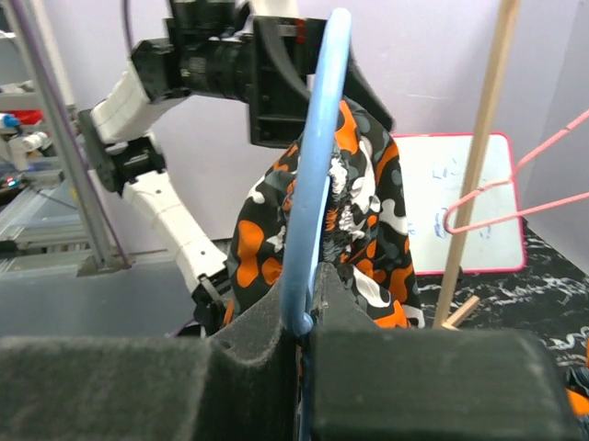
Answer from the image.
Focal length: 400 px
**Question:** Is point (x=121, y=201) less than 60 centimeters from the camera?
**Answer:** nope

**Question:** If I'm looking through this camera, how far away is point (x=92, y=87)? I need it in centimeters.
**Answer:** 75.5 centimeters

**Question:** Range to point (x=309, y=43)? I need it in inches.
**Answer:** 14.3 inches

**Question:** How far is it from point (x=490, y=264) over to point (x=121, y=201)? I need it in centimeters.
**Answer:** 77.0 centimeters

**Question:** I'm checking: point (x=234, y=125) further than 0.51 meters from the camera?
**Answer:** yep

